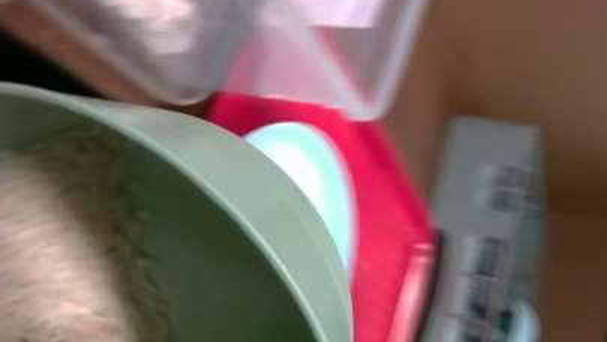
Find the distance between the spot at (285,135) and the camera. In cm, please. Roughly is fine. 31 cm
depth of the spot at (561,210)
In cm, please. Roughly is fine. 104 cm
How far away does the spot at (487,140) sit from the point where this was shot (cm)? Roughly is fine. 60 cm
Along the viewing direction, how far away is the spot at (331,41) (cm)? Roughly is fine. 21 cm
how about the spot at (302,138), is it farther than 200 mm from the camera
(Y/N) Y
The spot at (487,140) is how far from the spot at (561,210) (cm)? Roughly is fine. 57 cm
